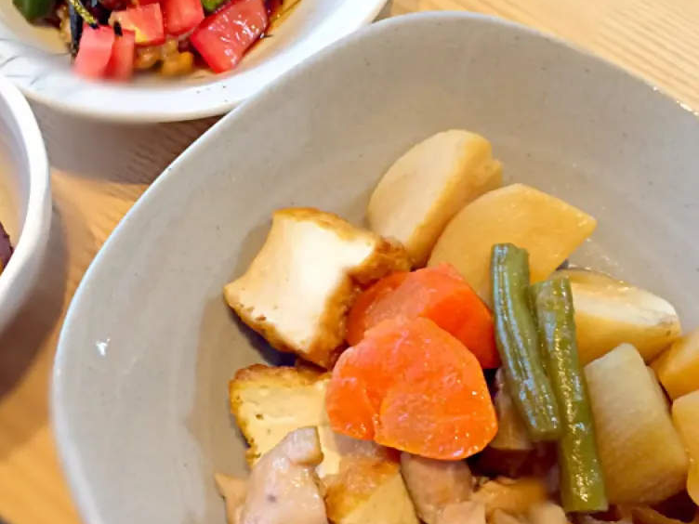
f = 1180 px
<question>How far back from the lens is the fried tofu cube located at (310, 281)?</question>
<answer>28cm</answer>
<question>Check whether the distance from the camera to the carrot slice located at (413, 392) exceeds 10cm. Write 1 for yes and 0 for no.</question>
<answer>1</answer>
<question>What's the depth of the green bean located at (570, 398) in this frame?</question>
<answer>26cm</answer>
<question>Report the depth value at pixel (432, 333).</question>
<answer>26cm</answer>
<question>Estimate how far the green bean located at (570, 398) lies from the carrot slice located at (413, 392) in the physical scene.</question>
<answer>4cm</answer>
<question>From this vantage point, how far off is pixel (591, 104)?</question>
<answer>30cm</answer>
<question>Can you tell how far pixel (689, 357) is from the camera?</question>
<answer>27cm</answer>
